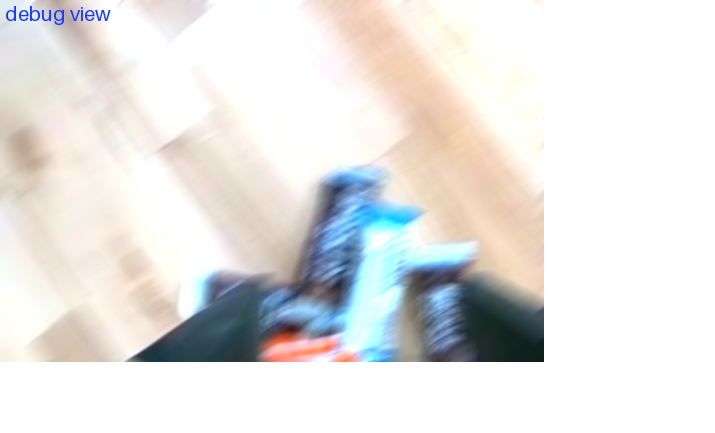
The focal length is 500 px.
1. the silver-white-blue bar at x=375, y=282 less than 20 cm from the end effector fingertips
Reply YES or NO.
YES
